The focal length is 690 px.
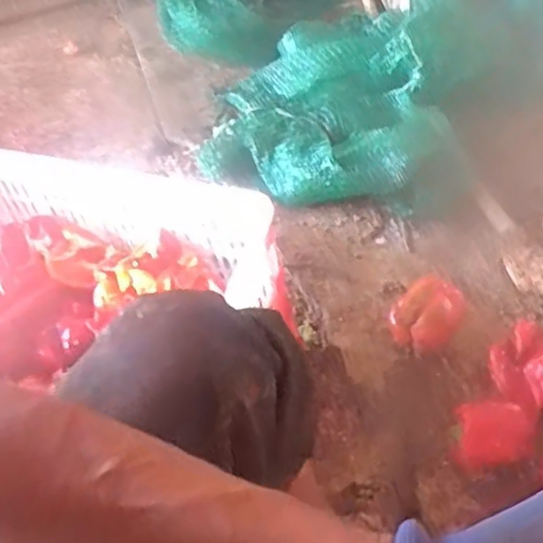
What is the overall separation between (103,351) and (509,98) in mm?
1111

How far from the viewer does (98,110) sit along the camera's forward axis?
1.57 metres

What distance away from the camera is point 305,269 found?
111.3cm

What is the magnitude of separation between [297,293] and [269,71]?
0.53m

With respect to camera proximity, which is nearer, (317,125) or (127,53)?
(317,125)

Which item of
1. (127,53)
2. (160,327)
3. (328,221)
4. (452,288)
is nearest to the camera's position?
(160,327)

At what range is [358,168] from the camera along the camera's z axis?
1182 mm

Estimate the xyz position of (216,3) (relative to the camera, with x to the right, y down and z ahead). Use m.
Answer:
(-0.131, -0.644, 1.632)

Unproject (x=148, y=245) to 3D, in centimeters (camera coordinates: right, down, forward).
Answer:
(-16.7, -3.9, 96.8)

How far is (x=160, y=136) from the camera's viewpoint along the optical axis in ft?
4.70

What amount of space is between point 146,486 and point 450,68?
3.896 ft

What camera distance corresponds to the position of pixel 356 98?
4.373 feet

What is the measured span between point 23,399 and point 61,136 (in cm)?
125.3

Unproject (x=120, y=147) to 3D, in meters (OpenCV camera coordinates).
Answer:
(-0.306, -0.257, 1.431)

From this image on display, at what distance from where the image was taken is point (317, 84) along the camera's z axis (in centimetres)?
135.2

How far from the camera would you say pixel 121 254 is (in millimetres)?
942

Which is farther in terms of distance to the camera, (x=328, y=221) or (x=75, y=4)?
(x=75, y=4)

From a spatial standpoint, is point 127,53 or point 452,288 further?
point 127,53

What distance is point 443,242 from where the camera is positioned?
111.8cm

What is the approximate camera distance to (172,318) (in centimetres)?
42.5

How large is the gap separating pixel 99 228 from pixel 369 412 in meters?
0.45

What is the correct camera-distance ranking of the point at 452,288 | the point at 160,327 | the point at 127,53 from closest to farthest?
1. the point at 160,327
2. the point at 452,288
3. the point at 127,53

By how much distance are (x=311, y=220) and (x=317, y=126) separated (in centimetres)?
23.9
